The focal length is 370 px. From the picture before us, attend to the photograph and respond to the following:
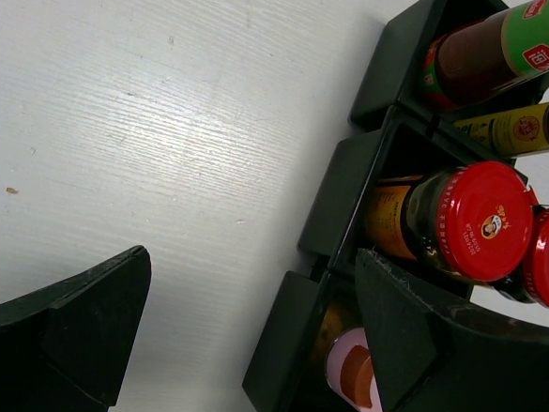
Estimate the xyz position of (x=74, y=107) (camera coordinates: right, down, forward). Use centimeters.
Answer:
(-13.6, -6.7, 24.6)

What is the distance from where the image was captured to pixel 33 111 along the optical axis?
0.237m

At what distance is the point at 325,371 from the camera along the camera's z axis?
0.759 ft

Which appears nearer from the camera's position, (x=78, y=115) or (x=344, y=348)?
(x=344, y=348)

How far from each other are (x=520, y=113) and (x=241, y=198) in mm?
221

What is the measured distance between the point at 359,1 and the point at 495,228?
234mm

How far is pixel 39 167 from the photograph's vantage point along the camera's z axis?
0.783 ft

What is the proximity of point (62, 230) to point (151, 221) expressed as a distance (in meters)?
0.059

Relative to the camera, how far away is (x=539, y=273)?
217 millimetres

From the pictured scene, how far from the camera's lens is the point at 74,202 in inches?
9.70

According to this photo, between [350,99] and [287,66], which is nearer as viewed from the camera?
[287,66]

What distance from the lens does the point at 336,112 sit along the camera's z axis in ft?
1.050

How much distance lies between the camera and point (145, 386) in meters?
0.264

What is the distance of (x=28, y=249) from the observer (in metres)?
0.236

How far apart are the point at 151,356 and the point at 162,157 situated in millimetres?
147

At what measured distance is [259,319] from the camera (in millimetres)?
296

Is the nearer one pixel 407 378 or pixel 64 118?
pixel 407 378

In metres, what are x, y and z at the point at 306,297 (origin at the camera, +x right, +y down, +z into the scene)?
(0.021, 0.061, 0.246)

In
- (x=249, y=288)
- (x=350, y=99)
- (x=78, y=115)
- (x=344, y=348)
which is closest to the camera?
(x=344, y=348)

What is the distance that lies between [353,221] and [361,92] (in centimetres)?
13.1

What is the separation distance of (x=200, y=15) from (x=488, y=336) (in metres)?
0.286

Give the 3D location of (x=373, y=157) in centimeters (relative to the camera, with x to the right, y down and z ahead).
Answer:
(6.5, -3.2, 24.5)

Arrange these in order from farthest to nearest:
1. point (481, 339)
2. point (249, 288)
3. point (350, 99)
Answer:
point (350, 99), point (249, 288), point (481, 339)
